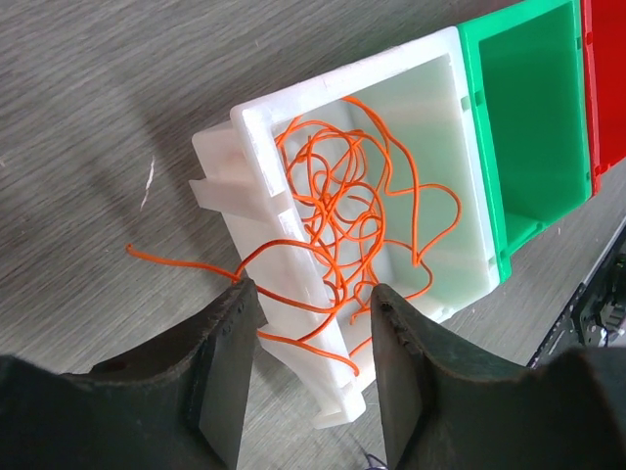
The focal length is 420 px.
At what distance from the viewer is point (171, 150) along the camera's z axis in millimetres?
201

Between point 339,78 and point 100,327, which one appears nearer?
point 339,78

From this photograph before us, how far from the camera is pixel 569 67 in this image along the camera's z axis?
10.35 inches

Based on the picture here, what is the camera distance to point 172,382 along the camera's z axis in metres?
0.066

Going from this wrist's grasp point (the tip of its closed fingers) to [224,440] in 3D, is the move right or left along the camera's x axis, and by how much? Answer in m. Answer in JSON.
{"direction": "left", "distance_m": 0.021}

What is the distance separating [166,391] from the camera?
0.064 m

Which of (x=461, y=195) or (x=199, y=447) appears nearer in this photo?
(x=199, y=447)

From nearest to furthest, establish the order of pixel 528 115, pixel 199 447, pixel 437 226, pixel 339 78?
pixel 199 447 < pixel 339 78 < pixel 437 226 < pixel 528 115

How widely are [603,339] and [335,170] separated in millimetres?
519

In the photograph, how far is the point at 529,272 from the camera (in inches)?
16.59

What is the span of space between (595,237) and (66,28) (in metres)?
0.563

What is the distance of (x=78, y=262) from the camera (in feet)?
0.606

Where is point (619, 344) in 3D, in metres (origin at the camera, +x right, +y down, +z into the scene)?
(0.440, 0.157, 0.593)

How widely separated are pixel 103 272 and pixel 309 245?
0.332 feet

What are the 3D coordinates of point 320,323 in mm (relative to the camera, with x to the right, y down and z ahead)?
(3, 35, 168)

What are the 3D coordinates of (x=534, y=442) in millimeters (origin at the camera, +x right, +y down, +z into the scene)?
(23, 22, 44)

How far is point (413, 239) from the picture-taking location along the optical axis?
0.800 feet

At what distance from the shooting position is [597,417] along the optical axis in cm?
3.4

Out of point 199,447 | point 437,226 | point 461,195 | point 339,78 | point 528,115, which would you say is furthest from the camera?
point 528,115

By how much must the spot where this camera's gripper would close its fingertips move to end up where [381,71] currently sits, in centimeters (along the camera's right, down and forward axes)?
(2.8, -8.4, 1.9)

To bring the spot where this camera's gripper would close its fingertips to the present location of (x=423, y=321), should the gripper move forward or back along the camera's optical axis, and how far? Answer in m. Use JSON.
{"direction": "back", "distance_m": 0.047}

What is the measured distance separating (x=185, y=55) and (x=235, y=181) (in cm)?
7.5

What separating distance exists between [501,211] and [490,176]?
0.073 feet

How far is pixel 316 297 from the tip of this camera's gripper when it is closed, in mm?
16

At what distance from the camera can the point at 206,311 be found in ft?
0.367

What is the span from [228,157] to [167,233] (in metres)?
0.057
